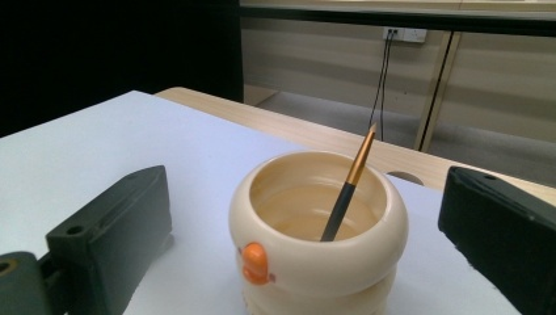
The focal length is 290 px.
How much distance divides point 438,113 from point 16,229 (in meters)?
1.433

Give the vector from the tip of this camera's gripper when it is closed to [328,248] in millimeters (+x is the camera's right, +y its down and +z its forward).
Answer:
(15, 36, 18)

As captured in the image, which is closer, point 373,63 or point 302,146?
point 302,146

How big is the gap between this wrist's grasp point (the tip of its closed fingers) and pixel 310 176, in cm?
8.9

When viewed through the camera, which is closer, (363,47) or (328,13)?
(328,13)

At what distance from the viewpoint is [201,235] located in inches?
10.41

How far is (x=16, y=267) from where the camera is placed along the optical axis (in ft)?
0.173

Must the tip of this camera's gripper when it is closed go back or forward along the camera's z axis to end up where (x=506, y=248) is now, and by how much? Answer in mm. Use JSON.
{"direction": "back", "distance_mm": 48}

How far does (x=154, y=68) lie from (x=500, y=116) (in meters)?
1.363

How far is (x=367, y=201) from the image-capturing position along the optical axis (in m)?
0.179

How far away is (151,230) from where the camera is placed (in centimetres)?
7.7

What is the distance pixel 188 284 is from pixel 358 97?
53.52 inches

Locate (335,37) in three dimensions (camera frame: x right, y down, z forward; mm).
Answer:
(275, -567, 1353)

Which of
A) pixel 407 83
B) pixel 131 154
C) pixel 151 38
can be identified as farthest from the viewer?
pixel 407 83

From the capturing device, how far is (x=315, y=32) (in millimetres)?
1389

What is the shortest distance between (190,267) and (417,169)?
294 mm

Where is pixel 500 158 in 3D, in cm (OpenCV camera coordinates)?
(107.9, 0.8, 136.6)

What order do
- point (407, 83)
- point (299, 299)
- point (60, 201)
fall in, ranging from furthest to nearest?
1. point (407, 83)
2. point (60, 201)
3. point (299, 299)

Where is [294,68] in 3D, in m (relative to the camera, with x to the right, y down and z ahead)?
(0.092, -0.476, 1.549)

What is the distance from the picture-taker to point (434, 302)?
204mm

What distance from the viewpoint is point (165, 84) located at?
103.9 centimetres

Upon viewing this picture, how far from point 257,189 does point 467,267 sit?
0.184m

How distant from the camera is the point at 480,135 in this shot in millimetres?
1516

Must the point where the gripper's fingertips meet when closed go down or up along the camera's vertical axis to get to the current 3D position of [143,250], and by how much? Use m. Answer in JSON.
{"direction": "down", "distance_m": 0.018}

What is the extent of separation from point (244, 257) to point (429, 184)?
28.1 centimetres

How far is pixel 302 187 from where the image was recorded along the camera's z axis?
8.05 inches

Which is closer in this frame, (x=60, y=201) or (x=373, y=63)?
(x=60, y=201)
